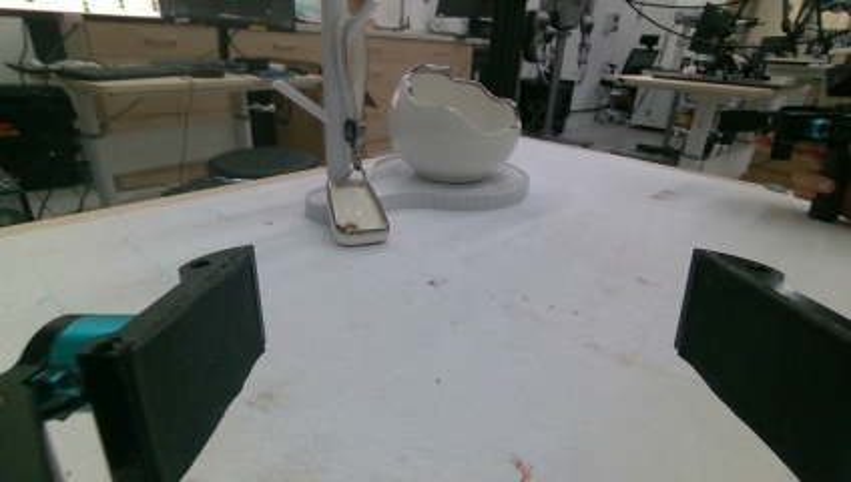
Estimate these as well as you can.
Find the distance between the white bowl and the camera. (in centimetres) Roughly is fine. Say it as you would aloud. Thirty-nine centimetres.
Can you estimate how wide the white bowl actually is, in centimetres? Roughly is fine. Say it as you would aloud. Twelve centimetres.
